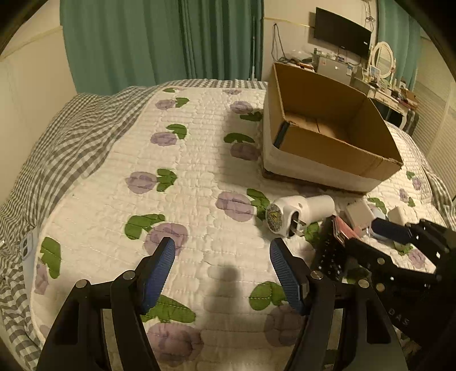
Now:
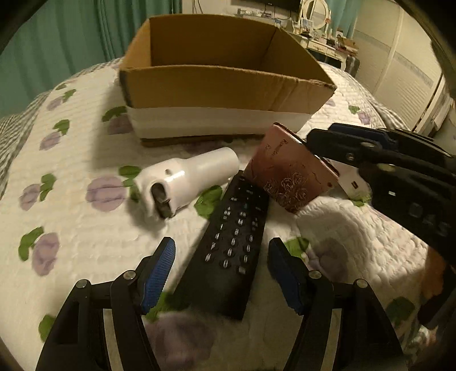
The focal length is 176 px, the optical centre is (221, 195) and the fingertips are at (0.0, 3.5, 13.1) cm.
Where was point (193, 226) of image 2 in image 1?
[302, 247]
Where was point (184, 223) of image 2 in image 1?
[297, 244]
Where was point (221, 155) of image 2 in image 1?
[326, 200]
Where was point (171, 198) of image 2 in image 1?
[298, 224]
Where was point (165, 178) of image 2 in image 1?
[300, 209]
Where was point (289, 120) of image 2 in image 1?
[368, 183]
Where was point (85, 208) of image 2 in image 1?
[217, 213]
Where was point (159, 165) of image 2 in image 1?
[294, 199]
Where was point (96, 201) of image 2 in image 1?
[227, 210]
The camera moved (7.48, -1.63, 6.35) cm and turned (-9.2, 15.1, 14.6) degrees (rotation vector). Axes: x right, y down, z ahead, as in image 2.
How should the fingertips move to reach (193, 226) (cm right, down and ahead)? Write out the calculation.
Same point in image 1: (302, 247)
Lens distortion: too large to triangulate
Depth: about 14.3 cm
Right of the camera = (x - centre x) * depth / focal length = (193 - 221) * 14.3 / 176 = -2.3 cm
Down from the camera = (y - centre y) * depth / focal length = (226 - 195) * 14.3 / 176 = 2.5 cm
From the fingertips = (right, down, depth) - fingertips = (-2.3, 2.5, 14.3) - (0.0, 3.5, 13.1) = (-2.3, -1.0, 1.2) cm
Would closing now pinch that exact spot? maybe
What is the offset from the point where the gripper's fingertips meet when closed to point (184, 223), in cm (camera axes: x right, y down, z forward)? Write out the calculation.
Same point in image 1: (297, 244)
Lens distortion: too large to triangulate
Depth: about 14.4 cm
Right of the camera = (x - centre x) * depth / focal length = (184 - 221) * 14.4 / 176 = -3.0 cm
Down from the camera = (y - centre y) * depth / focal length = (223 - 195) * 14.4 / 176 = 2.3 cm
From the fingertips = (right, down, depth) - fingertips = (-3.0, 2.3, 14.4) - (0.0, 3.5, 13.1) = (-3.0, -1.2, 1.3) cm
Would closing now pinch that exact spot? no
